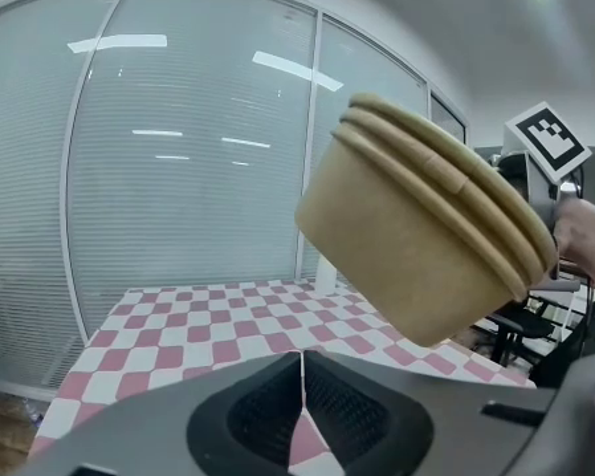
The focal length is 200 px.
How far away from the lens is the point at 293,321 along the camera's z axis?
1.969 ft

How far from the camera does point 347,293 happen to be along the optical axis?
2.810 ft

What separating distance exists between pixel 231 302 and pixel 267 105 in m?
0.88

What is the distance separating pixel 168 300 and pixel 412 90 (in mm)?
2049

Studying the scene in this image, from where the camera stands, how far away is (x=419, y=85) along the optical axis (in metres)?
1.29

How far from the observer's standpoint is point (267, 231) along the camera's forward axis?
940 millimetres

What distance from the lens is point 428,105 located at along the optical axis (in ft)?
4.39

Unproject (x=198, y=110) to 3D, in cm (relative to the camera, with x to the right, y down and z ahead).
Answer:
(-42.0, -54.8, 72.6)

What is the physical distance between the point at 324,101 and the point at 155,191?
3.068 ft

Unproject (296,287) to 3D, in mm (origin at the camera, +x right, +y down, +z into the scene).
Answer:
(-6, 224, 893)

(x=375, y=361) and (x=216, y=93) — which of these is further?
(x=216, y=93)

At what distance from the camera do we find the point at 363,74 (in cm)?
104.3

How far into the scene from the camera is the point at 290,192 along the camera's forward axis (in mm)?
964

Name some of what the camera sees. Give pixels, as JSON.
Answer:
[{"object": "container", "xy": [427, 232]}]

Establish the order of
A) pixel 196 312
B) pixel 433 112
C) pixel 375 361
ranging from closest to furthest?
pixel 375 361, pixel 196 312, pixel 433 112

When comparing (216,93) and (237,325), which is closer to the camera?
(237,325)

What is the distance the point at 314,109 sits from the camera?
3.067 feet

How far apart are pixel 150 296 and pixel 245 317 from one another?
0.40 meters
